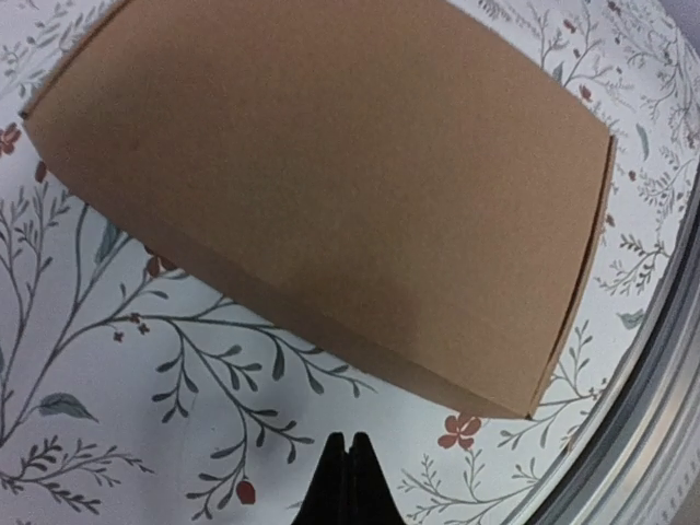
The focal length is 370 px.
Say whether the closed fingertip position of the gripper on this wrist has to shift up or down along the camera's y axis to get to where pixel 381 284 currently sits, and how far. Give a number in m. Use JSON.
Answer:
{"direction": "up", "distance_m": 0.045}

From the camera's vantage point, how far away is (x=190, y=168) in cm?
9.3

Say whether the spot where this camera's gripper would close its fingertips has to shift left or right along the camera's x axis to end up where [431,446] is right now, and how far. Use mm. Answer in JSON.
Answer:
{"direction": "right", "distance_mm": 33}

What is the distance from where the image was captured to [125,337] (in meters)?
0.113

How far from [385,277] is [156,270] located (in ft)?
0.259

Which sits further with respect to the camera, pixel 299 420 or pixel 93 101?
pixel 299 420

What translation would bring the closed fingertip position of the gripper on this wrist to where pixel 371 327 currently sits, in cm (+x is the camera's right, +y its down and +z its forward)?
(0.6, -3.4, 0.5)

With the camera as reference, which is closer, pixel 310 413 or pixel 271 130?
pixel 271 130

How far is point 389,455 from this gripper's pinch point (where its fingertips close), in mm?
44

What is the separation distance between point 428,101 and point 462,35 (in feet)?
0.130

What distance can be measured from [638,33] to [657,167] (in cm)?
14.1

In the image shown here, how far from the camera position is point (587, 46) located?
0.187 meters

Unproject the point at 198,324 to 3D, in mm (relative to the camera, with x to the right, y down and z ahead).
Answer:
(-51, 23, 120)

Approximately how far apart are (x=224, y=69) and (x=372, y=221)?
0.064m

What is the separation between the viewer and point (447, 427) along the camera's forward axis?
0.133 m

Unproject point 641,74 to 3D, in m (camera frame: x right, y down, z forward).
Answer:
(0.225, -0.140, 0.201)

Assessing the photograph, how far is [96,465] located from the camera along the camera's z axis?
103 millimetres

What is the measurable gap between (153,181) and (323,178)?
0.047 meters

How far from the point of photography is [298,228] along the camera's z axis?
9.7 cm

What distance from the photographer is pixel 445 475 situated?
0.429 feet

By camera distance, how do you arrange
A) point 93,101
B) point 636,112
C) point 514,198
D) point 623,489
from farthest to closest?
1. point 636,112
2. point 623,489
3. point 514,198
4. point 93,101

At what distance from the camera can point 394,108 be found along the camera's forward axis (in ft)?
0.356

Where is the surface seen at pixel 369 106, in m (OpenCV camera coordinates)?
(0.007, -0.046, 0.107)

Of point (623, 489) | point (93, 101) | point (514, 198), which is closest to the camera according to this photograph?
point (93, 101)

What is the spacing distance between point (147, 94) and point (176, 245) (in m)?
0.047

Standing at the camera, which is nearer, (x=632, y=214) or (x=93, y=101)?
(x=93, y=101)

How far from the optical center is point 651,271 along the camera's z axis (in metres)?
0.172
